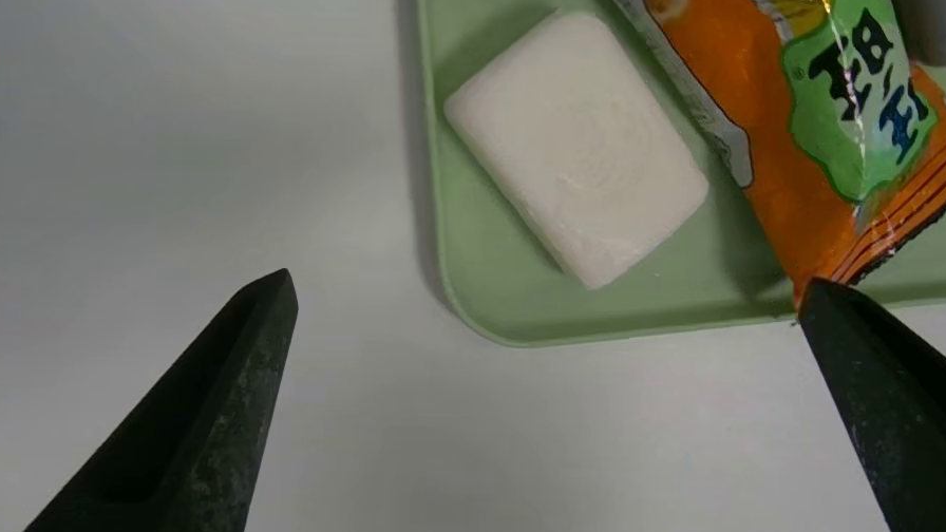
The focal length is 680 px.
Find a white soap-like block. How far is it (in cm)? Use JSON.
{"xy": [557, 118], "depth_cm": 23.1}
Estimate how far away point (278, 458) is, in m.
0.265
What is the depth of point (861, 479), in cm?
31.1
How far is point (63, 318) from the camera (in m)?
0.243
